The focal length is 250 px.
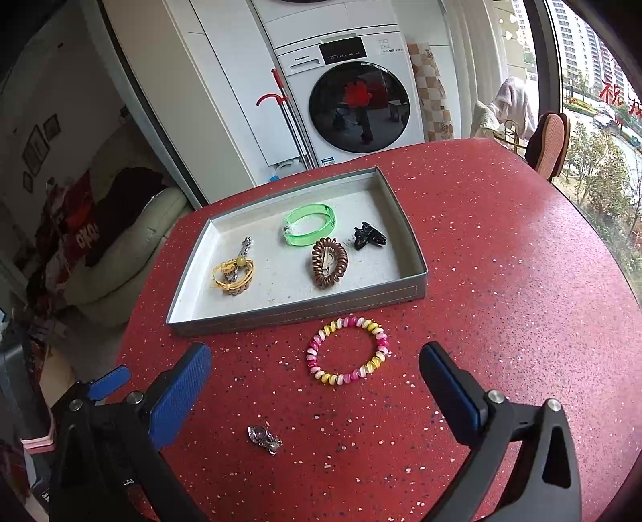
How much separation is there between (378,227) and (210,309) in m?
0.234

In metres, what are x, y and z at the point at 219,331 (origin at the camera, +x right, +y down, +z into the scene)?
(-0.107, 0.064, 0.259)

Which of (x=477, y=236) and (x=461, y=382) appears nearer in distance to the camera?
(x=461, y=382)

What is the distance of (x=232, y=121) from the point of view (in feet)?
2.896

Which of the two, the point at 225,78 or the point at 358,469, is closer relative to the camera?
the point at 358,469

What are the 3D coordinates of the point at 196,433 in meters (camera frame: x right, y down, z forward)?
(-0.120, 0.162, 0.192)

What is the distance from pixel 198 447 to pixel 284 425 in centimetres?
10.0

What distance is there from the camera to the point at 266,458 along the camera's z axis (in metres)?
0.164

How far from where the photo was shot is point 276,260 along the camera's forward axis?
0.311 meters

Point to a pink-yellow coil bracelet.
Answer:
(348,349)

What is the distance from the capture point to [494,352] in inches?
6.28

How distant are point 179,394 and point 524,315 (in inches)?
10.31

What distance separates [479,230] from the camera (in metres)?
0.244

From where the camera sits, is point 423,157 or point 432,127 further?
point 432,127

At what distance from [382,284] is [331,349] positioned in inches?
2.91

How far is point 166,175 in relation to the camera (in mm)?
1152

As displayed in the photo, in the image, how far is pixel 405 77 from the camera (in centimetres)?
83.4

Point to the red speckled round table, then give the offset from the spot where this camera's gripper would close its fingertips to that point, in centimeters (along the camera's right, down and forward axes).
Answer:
(502,281), offset (18.7, -2.9, 6.6)

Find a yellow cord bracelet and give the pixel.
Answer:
(235,275)

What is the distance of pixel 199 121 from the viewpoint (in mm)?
771

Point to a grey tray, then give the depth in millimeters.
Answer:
[297, 311], 226 millimeters

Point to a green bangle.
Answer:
[310, 224]

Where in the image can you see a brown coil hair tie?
(330, 262)
